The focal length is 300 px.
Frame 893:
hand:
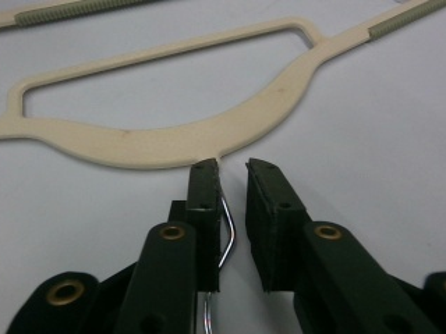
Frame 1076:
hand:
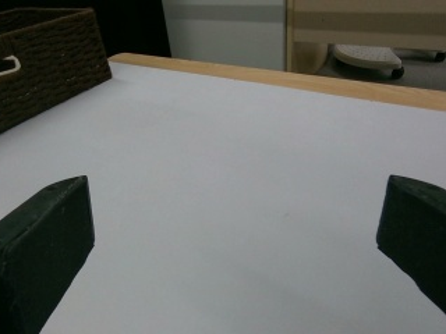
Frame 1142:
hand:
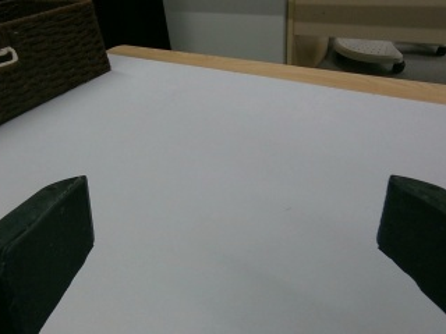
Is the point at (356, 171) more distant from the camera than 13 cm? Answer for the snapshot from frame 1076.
Yes
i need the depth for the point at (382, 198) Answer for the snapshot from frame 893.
11.2 cm
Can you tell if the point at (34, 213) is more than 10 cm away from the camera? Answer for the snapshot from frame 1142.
No
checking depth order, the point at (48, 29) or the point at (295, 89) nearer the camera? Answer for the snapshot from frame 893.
The point at (295, 89)
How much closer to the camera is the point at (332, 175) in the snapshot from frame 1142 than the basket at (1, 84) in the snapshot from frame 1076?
12.7 cm
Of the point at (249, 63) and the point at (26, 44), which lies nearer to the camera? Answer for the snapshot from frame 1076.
The point at (26, 44)
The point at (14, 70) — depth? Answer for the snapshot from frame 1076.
41.4 cm
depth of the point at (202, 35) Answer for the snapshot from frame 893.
15.8 cm
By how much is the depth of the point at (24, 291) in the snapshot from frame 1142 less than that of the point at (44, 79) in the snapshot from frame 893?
7.9 cm
